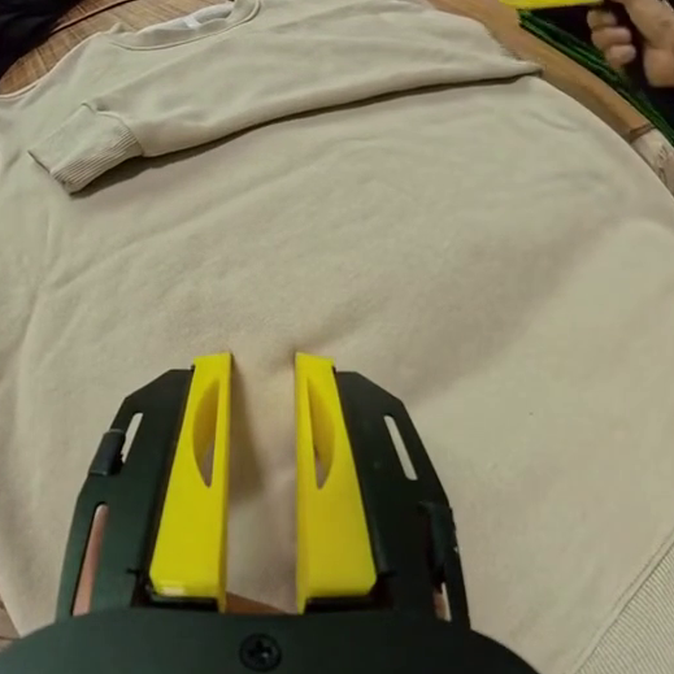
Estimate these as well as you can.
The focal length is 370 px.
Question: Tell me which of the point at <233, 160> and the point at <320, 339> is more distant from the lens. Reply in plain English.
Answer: The point at <233, 160>, I'd say.

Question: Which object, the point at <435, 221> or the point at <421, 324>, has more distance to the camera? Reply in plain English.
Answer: My answer is the point at <435, 221>.

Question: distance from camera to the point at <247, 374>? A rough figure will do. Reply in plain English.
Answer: About 8 inches from the camera.

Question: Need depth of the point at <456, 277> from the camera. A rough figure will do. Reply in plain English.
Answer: Close to 10 inches.

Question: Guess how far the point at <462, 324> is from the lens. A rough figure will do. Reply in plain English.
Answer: Around 9 inches.

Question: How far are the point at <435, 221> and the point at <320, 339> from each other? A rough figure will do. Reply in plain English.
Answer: Straight line: 5 inches.

